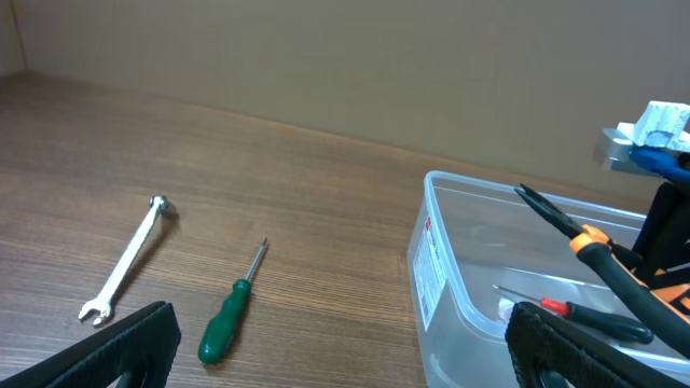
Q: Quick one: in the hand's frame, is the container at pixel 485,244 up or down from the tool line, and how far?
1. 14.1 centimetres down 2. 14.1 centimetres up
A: 1
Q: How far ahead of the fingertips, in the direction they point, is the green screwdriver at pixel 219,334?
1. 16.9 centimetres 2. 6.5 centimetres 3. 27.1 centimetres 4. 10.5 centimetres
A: 4
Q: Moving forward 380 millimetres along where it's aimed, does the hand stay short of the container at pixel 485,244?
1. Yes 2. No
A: 2
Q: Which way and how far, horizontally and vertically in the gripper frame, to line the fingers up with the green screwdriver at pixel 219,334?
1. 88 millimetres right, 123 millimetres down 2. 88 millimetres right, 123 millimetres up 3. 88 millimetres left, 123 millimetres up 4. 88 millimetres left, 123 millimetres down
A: 4
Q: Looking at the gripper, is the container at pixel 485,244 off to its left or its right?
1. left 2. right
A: 2
